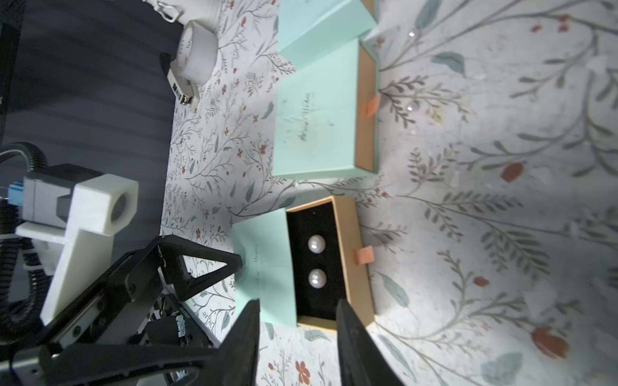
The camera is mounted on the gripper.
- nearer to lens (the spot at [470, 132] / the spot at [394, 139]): the spot at [470, 132]
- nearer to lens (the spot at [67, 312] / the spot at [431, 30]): the spot at [67, 312]
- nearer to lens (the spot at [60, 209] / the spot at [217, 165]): the spot at [60, 209]
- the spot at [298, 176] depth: 195 mm
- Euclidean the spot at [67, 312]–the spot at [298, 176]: 171 mm
